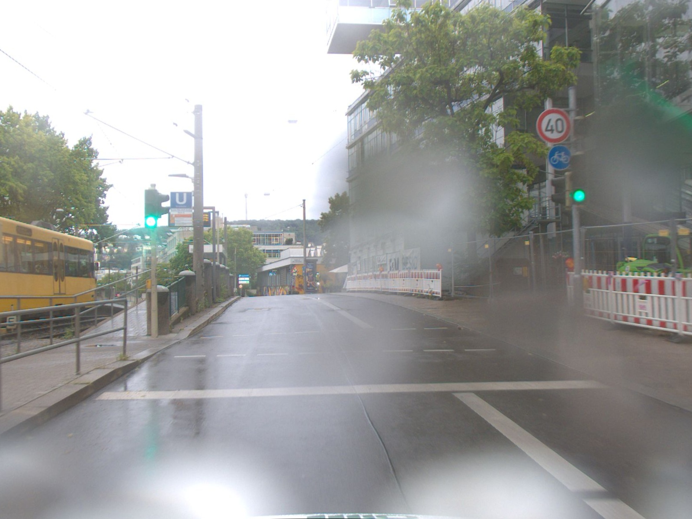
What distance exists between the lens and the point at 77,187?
63.4 metres

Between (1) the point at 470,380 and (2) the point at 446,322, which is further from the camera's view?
(2) the point at 446,322

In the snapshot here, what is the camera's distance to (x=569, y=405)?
743cm

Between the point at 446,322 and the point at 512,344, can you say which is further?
the point at 446,322

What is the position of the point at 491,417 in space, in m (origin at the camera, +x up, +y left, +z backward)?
(-1.47, -1.42, -6.88)

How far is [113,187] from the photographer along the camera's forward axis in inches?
2983

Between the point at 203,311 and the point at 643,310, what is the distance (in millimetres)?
13863

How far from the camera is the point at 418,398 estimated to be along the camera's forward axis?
778 cm

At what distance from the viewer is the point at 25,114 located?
237 feet

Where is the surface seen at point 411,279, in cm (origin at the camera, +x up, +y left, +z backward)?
(-82, -287, -3049)

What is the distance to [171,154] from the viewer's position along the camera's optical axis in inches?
914

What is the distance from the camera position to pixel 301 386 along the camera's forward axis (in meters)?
8.64

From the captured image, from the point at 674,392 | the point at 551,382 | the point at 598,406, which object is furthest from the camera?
the point at 551,382

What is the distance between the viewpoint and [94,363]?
10.4 metres

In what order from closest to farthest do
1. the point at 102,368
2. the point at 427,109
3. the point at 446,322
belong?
the point at 102,368, the point at 446,322, the point at 427,109

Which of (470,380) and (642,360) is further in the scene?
(642,360)

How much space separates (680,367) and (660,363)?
0.31m

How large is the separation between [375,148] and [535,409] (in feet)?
199

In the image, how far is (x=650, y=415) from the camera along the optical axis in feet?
22.7

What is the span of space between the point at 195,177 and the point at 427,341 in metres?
12.9

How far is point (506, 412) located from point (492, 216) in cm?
1967

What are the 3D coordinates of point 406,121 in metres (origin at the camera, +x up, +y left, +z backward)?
(6.03, -2.77, -32.07)

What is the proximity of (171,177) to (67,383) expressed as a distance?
51.8 feet
